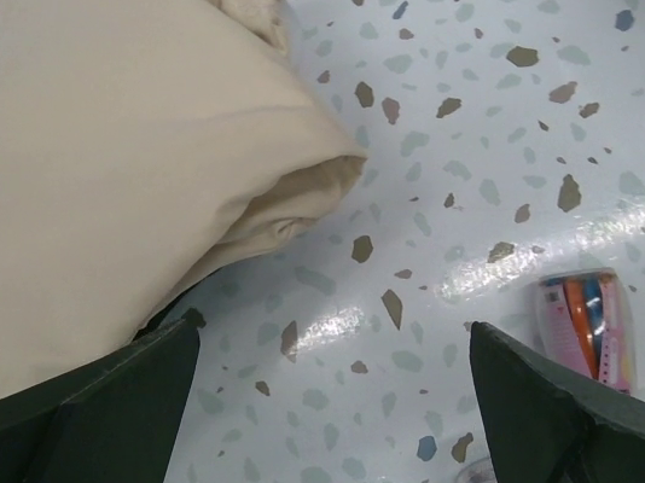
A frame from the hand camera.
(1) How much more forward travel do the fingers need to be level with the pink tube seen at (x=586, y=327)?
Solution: 5.7 cm in the pointing direction.
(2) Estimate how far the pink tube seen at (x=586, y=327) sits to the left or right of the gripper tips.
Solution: For the pink tube seen at (x=586, y=327): 13.2 cm to the right.
